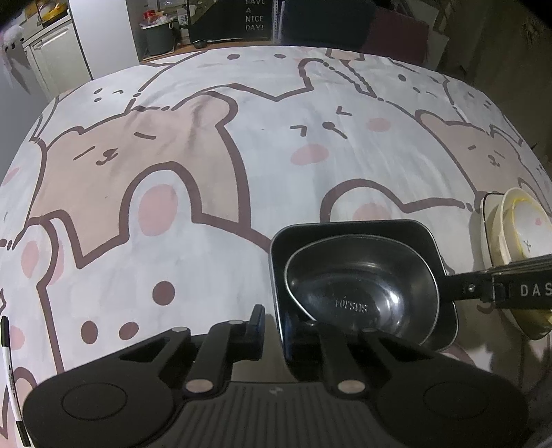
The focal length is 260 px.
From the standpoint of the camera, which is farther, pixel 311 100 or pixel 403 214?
pixel 311 100

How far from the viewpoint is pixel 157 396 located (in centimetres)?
5.3

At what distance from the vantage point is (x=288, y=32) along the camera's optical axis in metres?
0.835

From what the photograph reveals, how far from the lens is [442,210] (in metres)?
0.261

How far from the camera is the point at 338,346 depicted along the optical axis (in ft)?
0.278

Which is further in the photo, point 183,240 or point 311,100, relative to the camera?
point 311,100

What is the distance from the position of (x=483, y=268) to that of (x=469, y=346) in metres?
0.097

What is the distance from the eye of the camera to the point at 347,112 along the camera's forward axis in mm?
322

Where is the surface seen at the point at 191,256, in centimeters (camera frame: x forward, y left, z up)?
(21.6, 7.1, -0.3)

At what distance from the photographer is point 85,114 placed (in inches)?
12.28

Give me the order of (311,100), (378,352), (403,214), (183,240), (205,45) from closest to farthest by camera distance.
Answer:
1. (378,352)
2. (183,240)
3. (403,214)
4. (311,100)
5. (205,45)

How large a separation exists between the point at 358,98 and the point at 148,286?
15.55 inches

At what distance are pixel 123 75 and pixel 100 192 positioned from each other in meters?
0.339

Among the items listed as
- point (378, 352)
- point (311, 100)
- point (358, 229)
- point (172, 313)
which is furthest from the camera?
point (311, 100)

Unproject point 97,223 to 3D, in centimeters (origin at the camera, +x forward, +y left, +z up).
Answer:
(22.4, 18.6, 3.0)

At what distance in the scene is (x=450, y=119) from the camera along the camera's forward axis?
36.4 cm

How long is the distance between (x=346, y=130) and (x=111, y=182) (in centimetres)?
30.0

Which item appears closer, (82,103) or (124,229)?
(124,229)

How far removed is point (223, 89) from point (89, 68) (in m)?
2.157

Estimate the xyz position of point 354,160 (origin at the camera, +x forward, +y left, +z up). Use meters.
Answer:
(0.280, -0.094, 0.109)

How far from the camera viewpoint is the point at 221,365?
0.070 metres

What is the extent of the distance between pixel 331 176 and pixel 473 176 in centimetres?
25.5

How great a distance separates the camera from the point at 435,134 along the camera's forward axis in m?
0.329
